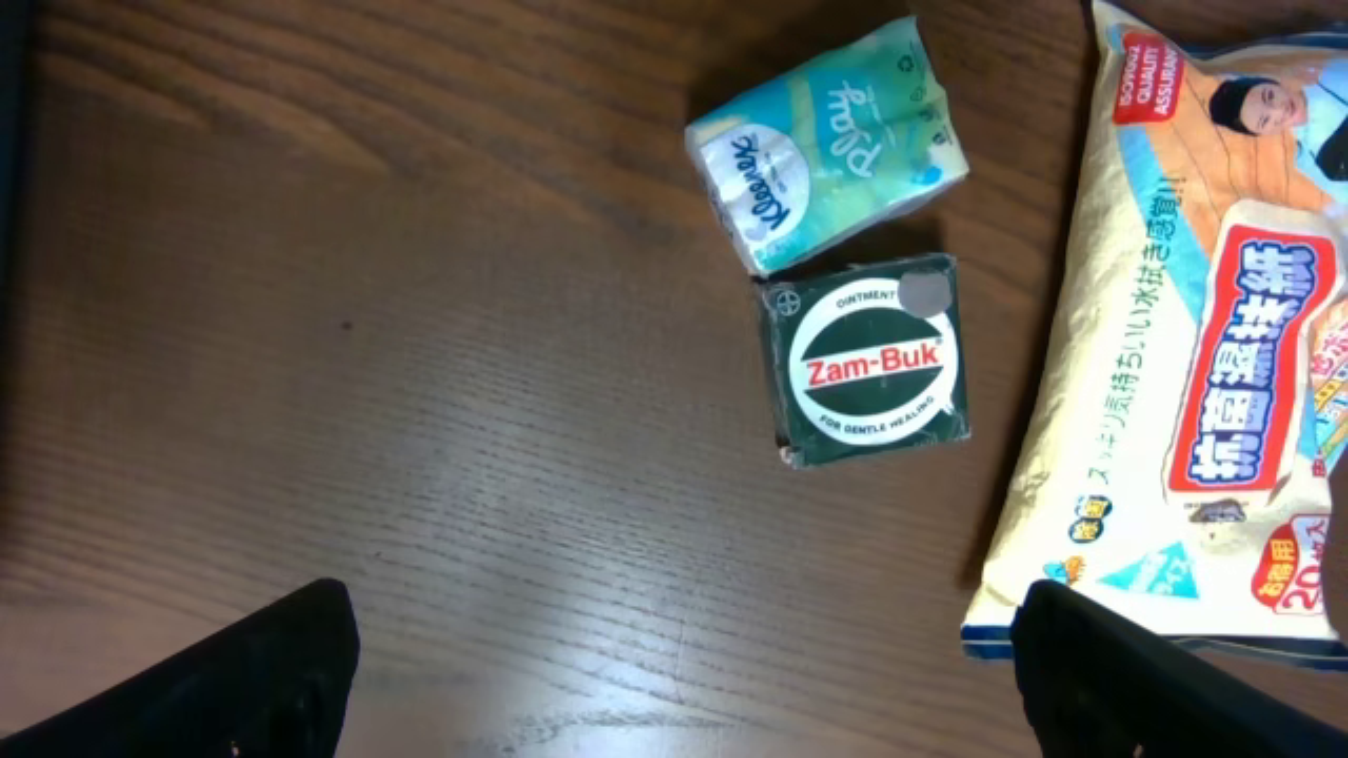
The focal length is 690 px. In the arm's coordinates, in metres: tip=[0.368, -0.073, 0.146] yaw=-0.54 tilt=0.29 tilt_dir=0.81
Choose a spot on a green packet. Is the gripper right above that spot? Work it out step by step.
Green packet: at (826, 150)
Where the gripper would land: (649, 398)
Error right in the image: about 0.051 m
Error up in the image: about 0.082 m
Image right, in the arm's axes = (cos(yaw), sin(yaw)) = (cos(-0.54), sin(-0.54)) = (0.858, -0.514)
Image up, in the arm's axes = (-sin(yaw), cos(yaw)) = (0.514, 0.858)
Move = error right * image right + error up * image up = 0.051 * (0.858, -0.514) + 0.082 * (0.514, 0.858) = (0.086, 0.044) m
Target = tip + move = (0.368, -0.073) + (0.086, 0.044) = (0.454, -0.029) m
Length of the move = sqrt(0.086^2 + 0.044^2) = 0.097 m
Lined up (within 0.02 m)? 0.097 >= 0.02, so no
